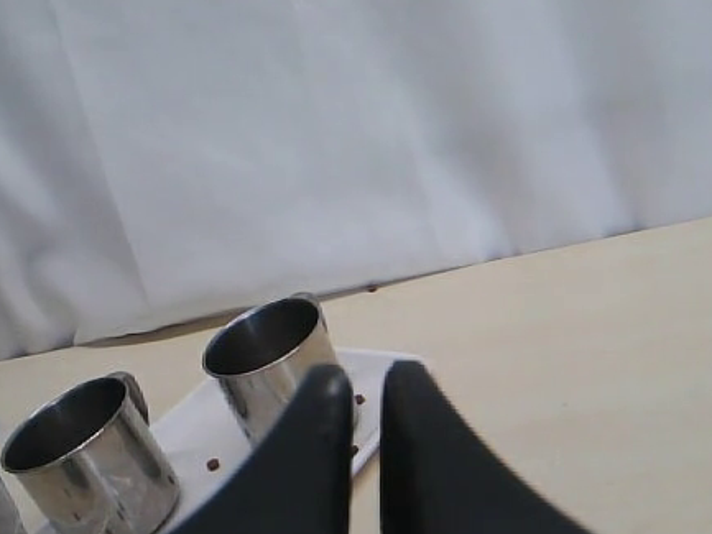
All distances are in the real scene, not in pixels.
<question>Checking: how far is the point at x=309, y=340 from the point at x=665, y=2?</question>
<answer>They're about 14.8 inches apart.</answer>
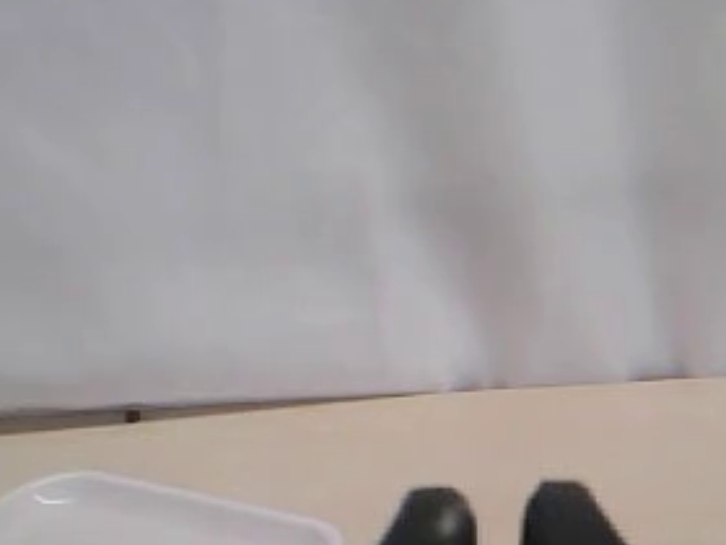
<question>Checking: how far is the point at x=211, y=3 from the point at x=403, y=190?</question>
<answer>They're about 4.9 inches apart.</answer>
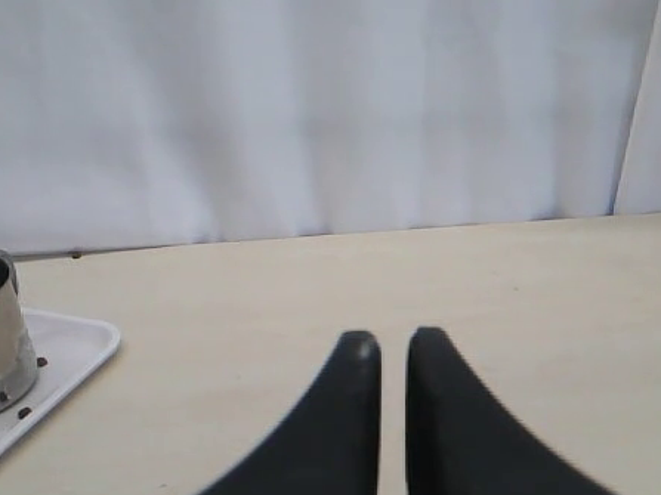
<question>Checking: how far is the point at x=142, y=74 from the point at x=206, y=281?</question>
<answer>They're about 7.7 inches apart.</answer>
